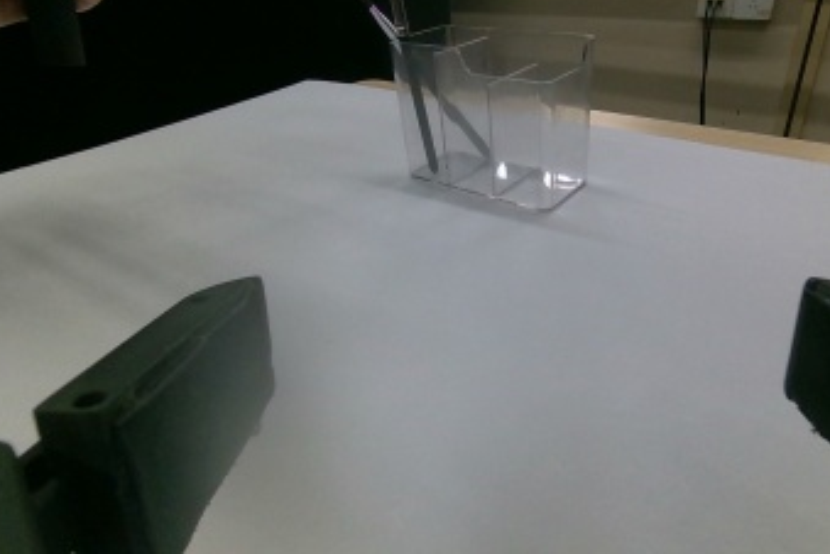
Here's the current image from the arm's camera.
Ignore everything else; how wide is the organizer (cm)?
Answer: 13.4
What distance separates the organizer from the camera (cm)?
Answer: 33.1
